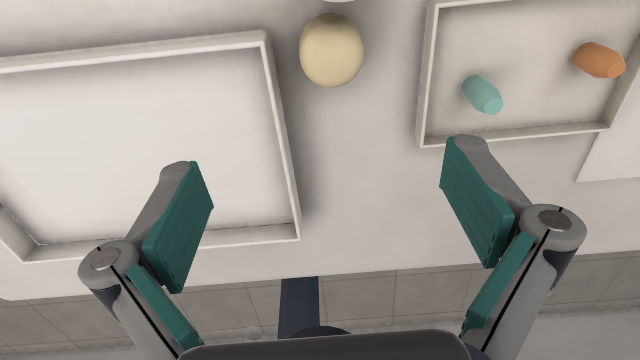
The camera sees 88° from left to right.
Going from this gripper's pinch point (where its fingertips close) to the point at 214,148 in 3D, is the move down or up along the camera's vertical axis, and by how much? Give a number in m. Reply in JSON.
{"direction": "up", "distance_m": 0.031}

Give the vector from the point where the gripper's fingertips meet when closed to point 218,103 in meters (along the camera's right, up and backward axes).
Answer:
(-0.102, 0.073, -0.194)

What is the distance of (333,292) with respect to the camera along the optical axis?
6.019ft

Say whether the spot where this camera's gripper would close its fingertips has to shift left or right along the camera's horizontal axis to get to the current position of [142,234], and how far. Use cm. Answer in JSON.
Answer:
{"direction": "left", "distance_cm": 5.5}

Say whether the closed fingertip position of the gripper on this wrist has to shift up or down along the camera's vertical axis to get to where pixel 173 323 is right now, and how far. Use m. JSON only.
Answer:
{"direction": "down", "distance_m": 0.036}

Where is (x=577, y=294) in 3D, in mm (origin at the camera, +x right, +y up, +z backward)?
(1481, -658, -1916)

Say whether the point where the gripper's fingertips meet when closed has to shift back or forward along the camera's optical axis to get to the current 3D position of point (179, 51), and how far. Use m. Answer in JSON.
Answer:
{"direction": "forward", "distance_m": 0.134}

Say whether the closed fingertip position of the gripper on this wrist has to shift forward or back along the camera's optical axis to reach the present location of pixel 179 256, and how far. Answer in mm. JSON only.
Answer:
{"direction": "back", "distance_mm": 27}

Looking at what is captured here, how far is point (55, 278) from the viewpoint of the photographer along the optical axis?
51.6 centimetres

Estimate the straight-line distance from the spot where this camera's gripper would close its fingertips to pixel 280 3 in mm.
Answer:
219

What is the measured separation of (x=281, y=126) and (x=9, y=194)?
344 millimetres

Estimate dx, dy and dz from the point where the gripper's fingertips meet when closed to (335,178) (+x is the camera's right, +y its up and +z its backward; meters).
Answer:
(0.018, -0.001, -0.275)

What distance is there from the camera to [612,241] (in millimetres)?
500

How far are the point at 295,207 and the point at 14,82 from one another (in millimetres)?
294

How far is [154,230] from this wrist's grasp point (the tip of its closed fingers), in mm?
65

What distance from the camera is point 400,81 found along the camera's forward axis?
338 millimetres

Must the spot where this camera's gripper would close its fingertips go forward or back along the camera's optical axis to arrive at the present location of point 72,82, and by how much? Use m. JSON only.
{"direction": "forward", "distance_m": 0.177}

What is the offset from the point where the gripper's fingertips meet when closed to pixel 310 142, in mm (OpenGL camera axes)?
(-12, 39, -242)

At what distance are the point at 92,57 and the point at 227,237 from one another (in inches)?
9.46

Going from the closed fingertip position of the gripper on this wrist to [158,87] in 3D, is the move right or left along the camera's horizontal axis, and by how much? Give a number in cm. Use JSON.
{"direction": "left", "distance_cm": 15.6}
